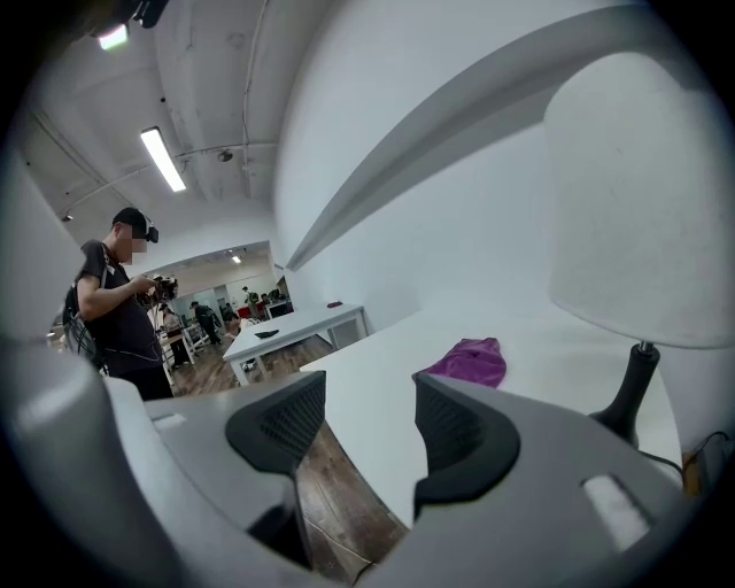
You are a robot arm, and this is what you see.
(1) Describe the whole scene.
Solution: A two-jawed gripper reaches over a white table that holds a crumpled purple cloth and a lamp with a white shade. To the left, a person in dark clothes and a cap stands holding a device, with headgear on their head. Behind them are another white table and more people in a white-walled room with a wood-look floor.
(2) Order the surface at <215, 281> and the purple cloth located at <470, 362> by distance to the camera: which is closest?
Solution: The purple cloth located at <470, 362>.
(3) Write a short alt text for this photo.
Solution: Gripper's view of a purple cloth and a lamp on a white table, with people working in the room beyond.
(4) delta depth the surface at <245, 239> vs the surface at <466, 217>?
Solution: Approximately 2.34 metres.
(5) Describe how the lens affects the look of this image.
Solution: Strong fisheye distortion with dark corners.
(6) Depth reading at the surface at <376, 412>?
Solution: Approximately 0.29 metres.
